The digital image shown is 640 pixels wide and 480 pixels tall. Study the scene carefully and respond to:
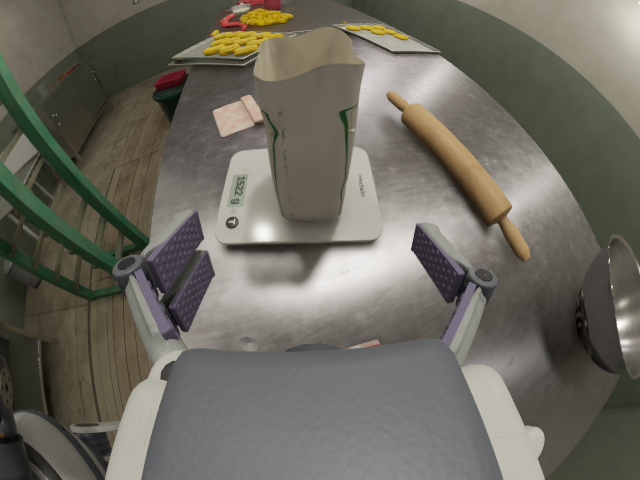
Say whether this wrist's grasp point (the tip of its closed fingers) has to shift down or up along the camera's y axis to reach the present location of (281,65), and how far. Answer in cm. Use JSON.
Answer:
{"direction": "up", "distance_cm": 19.3}

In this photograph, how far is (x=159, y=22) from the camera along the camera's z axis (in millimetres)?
1760

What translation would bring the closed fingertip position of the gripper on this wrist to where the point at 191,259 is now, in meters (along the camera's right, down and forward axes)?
(-0.066, 0.011, -0.011)

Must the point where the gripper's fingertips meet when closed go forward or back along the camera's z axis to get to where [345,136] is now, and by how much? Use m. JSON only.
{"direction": "forward", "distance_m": 0.052}

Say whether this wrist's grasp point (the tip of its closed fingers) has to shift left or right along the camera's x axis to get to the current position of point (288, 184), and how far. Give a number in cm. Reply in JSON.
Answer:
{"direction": "left", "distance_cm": 2.5}

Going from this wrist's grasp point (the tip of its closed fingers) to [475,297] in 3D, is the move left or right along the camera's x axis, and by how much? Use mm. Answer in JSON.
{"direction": "right", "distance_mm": 65}

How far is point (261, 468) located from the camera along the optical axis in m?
0.012

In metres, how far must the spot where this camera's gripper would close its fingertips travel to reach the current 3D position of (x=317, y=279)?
0.164

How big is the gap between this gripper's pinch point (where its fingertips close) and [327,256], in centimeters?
17.2

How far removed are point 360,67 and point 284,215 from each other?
0.625 ft

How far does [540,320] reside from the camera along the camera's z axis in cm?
25.6

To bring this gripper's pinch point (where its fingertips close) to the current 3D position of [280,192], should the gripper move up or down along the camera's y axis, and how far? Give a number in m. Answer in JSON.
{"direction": "up", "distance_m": 0.049}

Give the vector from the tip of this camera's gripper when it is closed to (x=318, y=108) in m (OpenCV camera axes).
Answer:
(0.005, -0.097, 0.028)

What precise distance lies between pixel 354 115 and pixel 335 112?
1.8cm

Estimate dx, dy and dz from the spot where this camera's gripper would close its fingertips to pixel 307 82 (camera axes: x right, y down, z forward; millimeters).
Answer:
(-3, -106, 7)

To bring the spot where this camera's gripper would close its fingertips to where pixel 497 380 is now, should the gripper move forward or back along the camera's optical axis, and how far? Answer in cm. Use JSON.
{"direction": "back", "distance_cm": 9.9}

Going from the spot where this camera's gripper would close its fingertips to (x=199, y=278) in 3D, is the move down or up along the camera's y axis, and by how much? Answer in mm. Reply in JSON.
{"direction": "down", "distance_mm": 21}

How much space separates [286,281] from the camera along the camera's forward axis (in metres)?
0.287

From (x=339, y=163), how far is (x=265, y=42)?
0.135 meters

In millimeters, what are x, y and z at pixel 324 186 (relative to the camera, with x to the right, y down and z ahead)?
(4, -54, 238)
